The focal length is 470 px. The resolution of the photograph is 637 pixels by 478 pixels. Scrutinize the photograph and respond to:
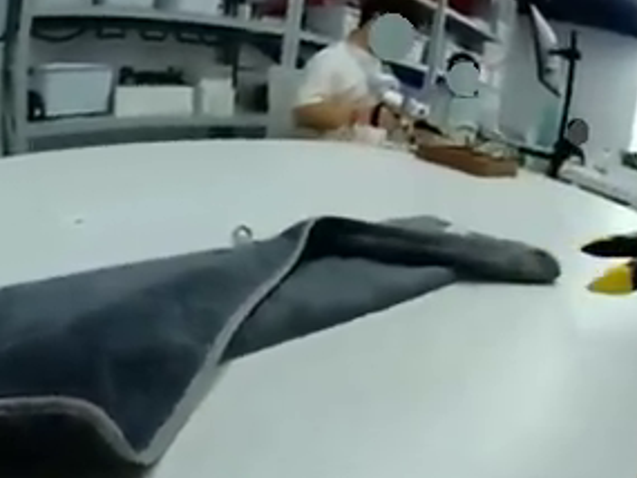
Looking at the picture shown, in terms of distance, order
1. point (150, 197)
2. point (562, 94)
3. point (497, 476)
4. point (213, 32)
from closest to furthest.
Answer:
point (497, 476), point (150, 197), point (562, 94), point (213, 32)

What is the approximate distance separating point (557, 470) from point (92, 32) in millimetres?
2942

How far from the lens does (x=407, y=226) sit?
659 millimetres

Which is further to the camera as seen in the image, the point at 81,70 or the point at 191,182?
the point at 81,70

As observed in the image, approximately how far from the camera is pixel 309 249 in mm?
485

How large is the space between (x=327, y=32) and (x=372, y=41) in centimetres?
142.3

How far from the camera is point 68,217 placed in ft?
1.79

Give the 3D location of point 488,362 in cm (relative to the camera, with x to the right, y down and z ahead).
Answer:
(13.8, 9.6, 35.6)

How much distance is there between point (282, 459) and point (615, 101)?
20.534ft

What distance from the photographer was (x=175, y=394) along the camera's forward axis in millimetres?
255

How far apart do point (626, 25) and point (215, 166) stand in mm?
5967

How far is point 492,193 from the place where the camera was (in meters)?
1.15

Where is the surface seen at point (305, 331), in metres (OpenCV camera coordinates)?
(-0.010, 0.071, 0.359)

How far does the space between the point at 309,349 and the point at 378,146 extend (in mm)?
1436

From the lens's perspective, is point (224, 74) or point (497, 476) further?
point (224, 74)

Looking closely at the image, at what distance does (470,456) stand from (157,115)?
100.73 inches

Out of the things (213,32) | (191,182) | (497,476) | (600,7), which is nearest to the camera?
(497,476)

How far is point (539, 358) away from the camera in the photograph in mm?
377

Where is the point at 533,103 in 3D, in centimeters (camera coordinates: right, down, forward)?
(243.8, -161.3, 490.1)

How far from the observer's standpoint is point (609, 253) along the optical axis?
1.640 ft

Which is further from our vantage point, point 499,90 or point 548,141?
point 499,90

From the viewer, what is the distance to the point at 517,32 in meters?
4.94

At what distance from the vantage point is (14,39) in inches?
80.03
